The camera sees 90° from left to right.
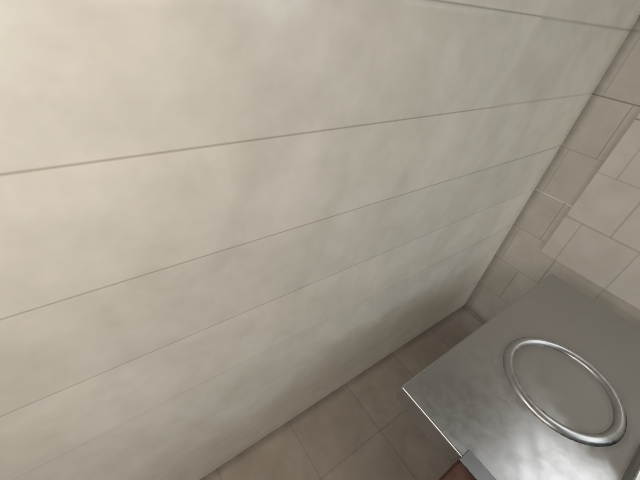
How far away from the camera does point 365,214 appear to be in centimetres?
117.2

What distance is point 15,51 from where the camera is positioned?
448 mm

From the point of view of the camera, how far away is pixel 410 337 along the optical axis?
97.35 inches

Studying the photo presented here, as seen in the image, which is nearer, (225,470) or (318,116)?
(318,116)

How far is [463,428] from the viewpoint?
1.211m

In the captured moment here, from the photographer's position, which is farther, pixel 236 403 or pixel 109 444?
pixel 236 403

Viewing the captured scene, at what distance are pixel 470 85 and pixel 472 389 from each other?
1192mm

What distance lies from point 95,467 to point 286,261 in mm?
977

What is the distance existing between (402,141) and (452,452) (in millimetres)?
1131

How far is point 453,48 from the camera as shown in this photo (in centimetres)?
94.5

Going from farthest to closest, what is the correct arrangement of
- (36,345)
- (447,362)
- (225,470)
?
(225,470) → (447,362) → (36,345)

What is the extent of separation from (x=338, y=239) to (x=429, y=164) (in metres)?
0.463

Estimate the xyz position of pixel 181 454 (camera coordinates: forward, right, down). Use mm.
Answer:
(1407, -612, 948)

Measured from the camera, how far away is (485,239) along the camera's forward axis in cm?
215.9

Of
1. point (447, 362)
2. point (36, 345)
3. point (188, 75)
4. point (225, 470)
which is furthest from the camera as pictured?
point (225, 470)

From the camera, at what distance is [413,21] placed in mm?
808

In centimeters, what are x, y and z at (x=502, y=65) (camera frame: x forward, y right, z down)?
(113.6, 65.1, -62.2)

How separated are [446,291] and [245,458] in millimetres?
1676

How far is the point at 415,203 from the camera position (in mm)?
1337

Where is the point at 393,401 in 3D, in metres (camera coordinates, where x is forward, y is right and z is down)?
(2.123, 0.490, 1.077)

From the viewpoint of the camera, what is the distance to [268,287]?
108.6cm

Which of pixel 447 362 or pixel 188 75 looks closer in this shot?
pixel 188 75

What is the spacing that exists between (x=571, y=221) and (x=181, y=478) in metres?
2.615
